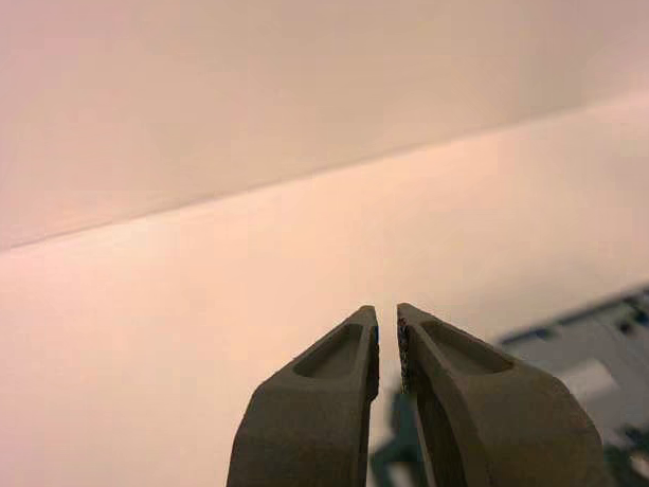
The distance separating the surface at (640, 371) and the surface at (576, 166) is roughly 37.8 centimeters.
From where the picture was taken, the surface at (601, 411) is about 35.6 centimeters away.
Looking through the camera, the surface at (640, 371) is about 37.3 centimeters away.
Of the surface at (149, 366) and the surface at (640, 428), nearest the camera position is the surface at (640, 428).
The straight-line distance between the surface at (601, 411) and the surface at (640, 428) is 2.9 centimeters.
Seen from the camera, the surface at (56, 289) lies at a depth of 58.7 centimeters.
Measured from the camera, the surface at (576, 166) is 65.8 centimeters away.
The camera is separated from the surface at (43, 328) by 55.1 centimeters.
